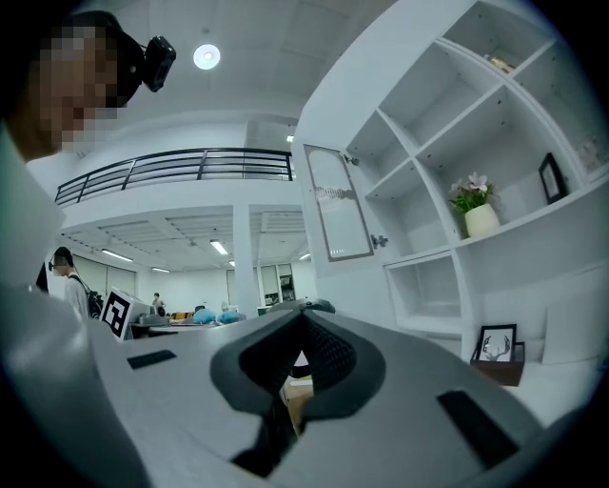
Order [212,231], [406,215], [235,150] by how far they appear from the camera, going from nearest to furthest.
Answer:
[406,215]
[235,150]
[212,231]

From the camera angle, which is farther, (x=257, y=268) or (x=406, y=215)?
(x=257, y=268)

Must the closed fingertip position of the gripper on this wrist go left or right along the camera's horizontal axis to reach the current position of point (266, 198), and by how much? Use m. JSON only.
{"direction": "left", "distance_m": 0.543}

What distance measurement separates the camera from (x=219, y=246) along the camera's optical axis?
298.0cm

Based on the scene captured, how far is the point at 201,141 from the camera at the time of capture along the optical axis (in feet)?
7.817

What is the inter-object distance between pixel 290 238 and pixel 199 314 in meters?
3.153

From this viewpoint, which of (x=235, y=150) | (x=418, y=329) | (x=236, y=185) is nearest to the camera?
(x=418, y=329)

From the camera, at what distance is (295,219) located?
2.854 metres

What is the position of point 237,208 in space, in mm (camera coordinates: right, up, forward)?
(-907, 430, 1805)

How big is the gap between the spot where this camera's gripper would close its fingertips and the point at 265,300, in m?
5.597

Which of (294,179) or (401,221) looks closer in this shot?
(401,221)

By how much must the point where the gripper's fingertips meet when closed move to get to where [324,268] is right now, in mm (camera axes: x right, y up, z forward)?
(71, -37, 355)

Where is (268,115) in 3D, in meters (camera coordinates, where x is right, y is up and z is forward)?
(-0.863, 2.954, 2.747)

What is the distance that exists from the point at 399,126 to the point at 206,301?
18.773ft

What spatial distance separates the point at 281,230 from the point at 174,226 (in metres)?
2.216

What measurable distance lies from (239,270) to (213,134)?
125.45 inches

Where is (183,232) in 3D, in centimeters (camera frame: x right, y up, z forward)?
(-258.0, 17.7, 252.1)

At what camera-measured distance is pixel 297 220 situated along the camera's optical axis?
2923mm

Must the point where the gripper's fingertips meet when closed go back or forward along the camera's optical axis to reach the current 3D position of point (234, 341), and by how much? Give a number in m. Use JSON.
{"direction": "back", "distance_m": 0.056}

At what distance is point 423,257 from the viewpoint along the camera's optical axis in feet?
1.272

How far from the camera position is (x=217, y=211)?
187.4cm

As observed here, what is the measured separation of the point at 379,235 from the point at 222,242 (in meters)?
3.606

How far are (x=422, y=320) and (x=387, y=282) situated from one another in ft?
0.701

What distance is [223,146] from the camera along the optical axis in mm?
2541

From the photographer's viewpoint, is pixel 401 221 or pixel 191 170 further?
pixel 191 170

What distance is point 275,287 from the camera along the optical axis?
5280 millimetres

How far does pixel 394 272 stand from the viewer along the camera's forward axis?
0.539 metres
